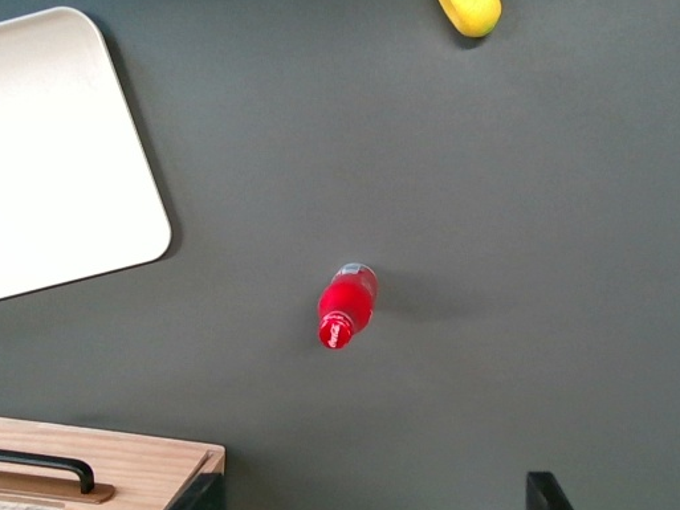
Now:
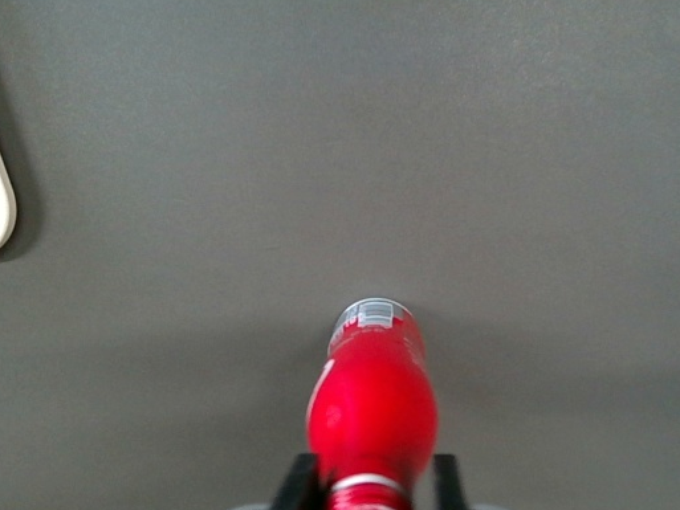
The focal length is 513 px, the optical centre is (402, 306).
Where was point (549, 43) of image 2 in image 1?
[419, 135]
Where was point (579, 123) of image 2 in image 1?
[439, 172]
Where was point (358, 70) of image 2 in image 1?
[328, 156]
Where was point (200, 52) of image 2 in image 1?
[252, 153]
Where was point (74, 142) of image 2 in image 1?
[193, 201]
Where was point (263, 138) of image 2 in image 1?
[285, 191]
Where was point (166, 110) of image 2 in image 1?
[237, 182]
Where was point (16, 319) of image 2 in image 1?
[166, 292]
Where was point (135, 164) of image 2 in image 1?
[223, 209]
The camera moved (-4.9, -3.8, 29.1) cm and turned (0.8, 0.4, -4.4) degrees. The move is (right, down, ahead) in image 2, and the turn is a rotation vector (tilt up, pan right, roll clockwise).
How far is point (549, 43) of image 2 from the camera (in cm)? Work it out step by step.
Same point in image 1: (419, 135)
Lens distortion: small
With the camera's turn undone = (419, 135) rotated by (-0.8, -0.4, 4.4) degrees = (428, 145)
Disparity in x = 428 - 549 = -121 px
Pixels from centre = 428 - 402 = 26 px
Depth = (focal length * move right - pixels from centre * move ahead) / disparity = (513 * (-4.9) - 26 * 29.1) / (-121) = (-2513.7 - 756.6) / (-121) = -3270.3 / (-121) = 27.0 cm
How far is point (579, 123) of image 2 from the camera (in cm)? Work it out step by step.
Same point in image 1: (439, 172)
Lens distortion: small
With the camera's turn undone = (439, 172) rotated by (-0.8, -0.4, 4.4) degrees = (445, 183)
Disparity in x = 445 - 579 = -134 px
Pixels from centre = 445 - 402 = 43 px
Depth = (focal length * move right - pixels from centre * move ahead) / disparity = (513 * (-4.9) - 43 * 29.1) / (-134) = (-2513.7 - 1251.3) / (-134) = -3765 / (-134) = 28.1 cm
